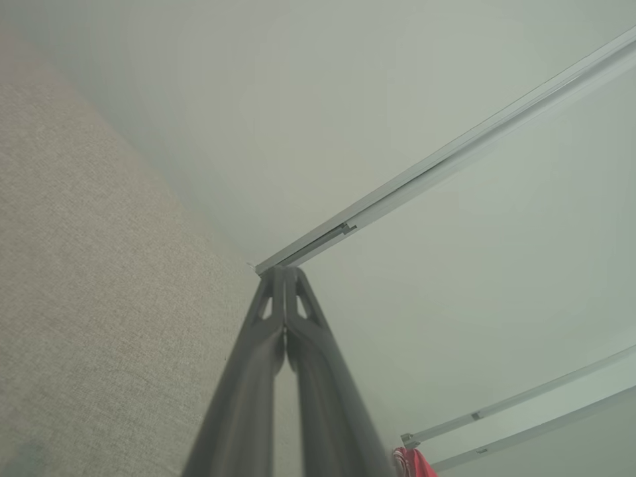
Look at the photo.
Input: Estimate the real-world distance between pixel column 304, row 158 and pixel column 507, row 99. Use cm. A rough figure will do. Answer in JSON.
Output: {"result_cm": 43}
Input: Which is the far one, pixel column 161, row 18 or pixel column 304, row 158? Answer in JSON.
Output: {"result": "pixel column 304, row 158"}
Input: Given pixel column 540, row 315 and pixel column 507, row 99, return the one closer to the camera. Answer in JSON.
Output: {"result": "pixel column 507, row 99"}
